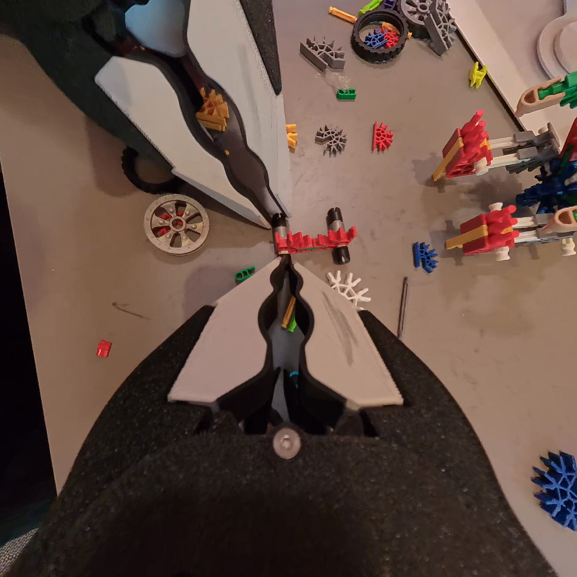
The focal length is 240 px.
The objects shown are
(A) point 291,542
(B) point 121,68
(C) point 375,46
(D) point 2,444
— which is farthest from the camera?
(C) point 375,46

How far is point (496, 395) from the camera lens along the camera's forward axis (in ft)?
0.50

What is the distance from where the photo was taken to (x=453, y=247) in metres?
0.16

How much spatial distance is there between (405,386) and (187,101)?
0.483 feet

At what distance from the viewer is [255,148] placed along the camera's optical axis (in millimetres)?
123

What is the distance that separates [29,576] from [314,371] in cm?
6.2

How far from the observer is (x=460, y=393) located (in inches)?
5.98

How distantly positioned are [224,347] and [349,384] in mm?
40

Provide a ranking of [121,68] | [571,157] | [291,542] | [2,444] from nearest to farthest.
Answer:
[291,542]
[121,68]
[571,157]
[2,444]

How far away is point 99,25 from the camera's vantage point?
0.09 metres

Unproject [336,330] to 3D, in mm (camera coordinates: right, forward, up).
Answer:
(17, 86, -15)

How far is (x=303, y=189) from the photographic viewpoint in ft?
0.57

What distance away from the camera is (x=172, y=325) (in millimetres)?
150

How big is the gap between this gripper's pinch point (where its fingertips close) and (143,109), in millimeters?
102

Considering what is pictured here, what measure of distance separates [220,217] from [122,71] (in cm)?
8.0

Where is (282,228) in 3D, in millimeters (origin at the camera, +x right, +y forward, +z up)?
(-4, 156, 39)

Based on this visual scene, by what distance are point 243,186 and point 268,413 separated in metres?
0.14

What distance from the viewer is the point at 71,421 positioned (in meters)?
0.14

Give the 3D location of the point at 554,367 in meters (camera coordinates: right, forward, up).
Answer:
(0.174, 0.158, -0.051)

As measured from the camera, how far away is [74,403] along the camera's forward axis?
138 mm

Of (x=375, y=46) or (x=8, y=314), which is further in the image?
(x=375, y=46)

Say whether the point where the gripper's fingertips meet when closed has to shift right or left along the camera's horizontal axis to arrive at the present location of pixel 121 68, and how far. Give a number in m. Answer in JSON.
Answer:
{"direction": "left", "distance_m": 0.068}

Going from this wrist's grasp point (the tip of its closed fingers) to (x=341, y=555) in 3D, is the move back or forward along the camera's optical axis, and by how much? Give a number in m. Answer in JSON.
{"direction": "back", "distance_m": 0.115}

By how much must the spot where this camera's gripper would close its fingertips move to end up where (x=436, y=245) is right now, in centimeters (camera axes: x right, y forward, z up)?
(10.4, 1.8, 1.6)

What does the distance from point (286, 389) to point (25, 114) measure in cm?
25.9

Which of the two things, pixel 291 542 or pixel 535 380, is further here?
pixel 535 380

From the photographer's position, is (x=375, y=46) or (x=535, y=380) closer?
(x=535, y=380)
